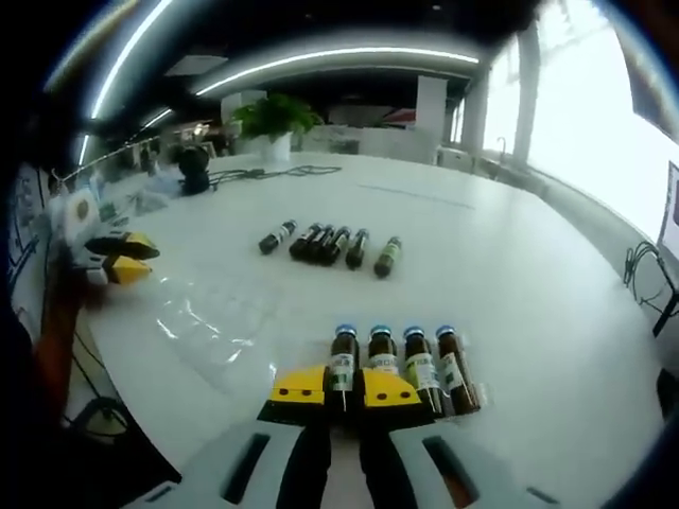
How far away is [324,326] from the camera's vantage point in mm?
174

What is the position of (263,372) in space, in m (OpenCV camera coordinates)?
(-0.061, 0.077, 0.133)

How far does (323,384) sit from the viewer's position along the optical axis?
85 mm

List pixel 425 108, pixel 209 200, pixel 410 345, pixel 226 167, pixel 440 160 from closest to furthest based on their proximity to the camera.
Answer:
pixel 410 345 → pixel 209 200 → pixel 226 167 → pixel 440 160 → pixel 425 108

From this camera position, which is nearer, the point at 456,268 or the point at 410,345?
the point at 410,345

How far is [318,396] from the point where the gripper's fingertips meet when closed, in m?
0.06

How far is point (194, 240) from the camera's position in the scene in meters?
0.29

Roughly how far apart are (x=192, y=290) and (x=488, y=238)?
43.1 cm

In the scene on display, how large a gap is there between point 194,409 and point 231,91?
6.06m

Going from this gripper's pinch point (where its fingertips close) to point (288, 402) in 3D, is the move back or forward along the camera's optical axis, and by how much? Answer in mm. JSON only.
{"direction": "back", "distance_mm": 56}

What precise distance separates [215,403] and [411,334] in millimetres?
145

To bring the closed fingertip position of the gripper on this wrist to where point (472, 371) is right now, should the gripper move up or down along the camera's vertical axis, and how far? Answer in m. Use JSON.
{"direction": "down", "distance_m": 0.028}

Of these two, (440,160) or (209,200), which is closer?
(209,200)

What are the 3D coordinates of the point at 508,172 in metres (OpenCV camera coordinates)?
(1.203, -0.683, 1.312)

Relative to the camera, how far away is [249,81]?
3.43 m

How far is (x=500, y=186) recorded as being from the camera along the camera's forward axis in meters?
0.81

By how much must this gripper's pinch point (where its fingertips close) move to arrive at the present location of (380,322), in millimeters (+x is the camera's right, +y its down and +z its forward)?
(12, -5, 51)

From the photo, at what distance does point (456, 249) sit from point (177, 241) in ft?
1.41

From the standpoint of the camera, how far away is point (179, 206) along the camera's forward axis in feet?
1.40

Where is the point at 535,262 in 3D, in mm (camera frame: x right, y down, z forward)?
(296, 2, 273)

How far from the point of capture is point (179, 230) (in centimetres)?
31.4

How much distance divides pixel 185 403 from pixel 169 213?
0.48 meters

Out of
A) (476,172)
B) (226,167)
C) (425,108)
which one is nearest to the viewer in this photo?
(226,167)

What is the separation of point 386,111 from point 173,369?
530.5 cm

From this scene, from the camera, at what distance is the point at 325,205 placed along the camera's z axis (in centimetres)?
40.7

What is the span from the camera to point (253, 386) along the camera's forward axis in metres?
0.12

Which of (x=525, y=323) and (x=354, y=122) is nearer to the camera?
(x=525, y=323)
